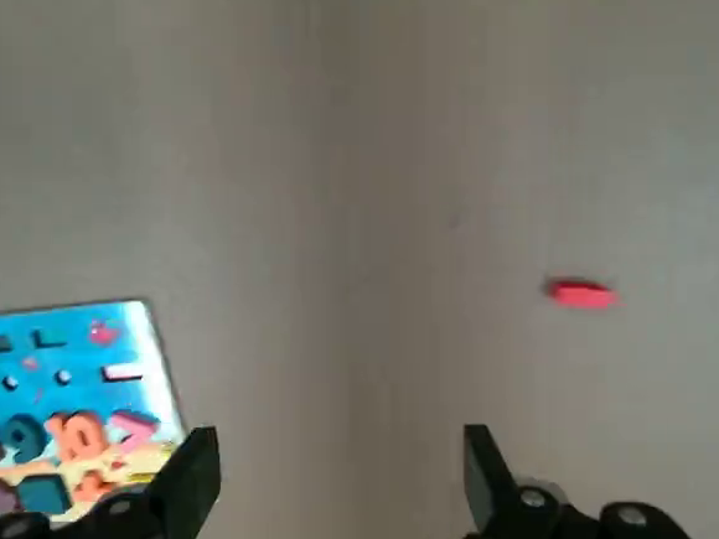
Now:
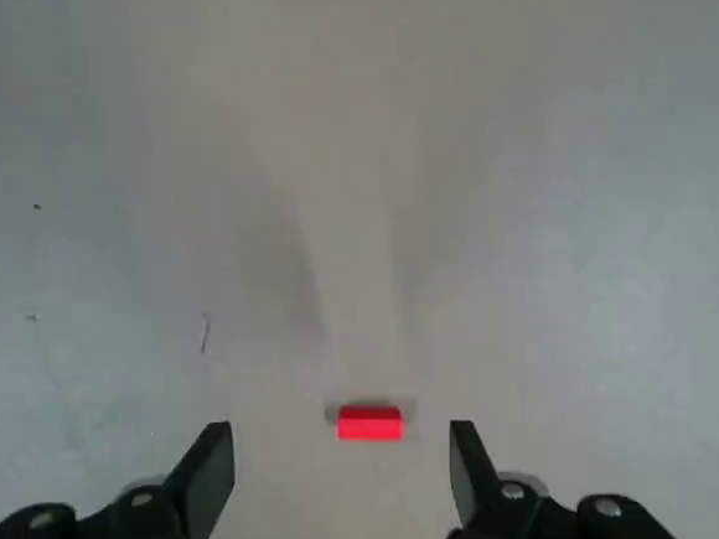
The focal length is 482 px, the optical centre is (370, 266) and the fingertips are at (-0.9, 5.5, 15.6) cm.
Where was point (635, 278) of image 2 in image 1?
out of view
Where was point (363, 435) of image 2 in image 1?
[577, 303]
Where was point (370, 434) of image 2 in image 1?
[583, 302]
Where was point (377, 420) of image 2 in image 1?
[589, 292]
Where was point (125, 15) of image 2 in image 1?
out of view
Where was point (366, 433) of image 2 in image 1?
[579, 301]
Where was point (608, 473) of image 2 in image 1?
out of view
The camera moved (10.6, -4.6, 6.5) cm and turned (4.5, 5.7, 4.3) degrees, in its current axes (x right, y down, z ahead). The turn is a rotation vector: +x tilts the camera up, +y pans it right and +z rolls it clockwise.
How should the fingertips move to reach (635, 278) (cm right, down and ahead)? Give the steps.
Same point in image 1: out of view, so can't triangulate
Estimated depth ~ 23.3 cm
Right of the camera = (x - centre x) * depth / focal length = (635 - 370) * 23.3 / 482 = 12.8 cm
Down from the camera = (y - centre y) * depth / focal length = (278 - 266) * 23.3 / 482 = 0.6 cm
From the fingertips = (right, down, depth) - fingertips = (12.8, 0.6, 23.3) - (-0.9, 5.5, 15.6) = (13.7, -4.9, 7.7) cm
Between the fingers? no
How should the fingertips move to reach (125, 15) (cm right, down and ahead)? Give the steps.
Same point in image 1: out of view, so can't triangulate
Estimated depth ~ 21.1 cm
Right of the camera ~ -10.9 cm
Down from the camera ~ -11.1 cm
From the fingertips = (right, down, depth) - fingertips = (-10.9, -11.1, 21.1) - (-0.9, 5.5, 15.6) = (-10.0, -16.6, 5.5) cm
Between the fingers? no
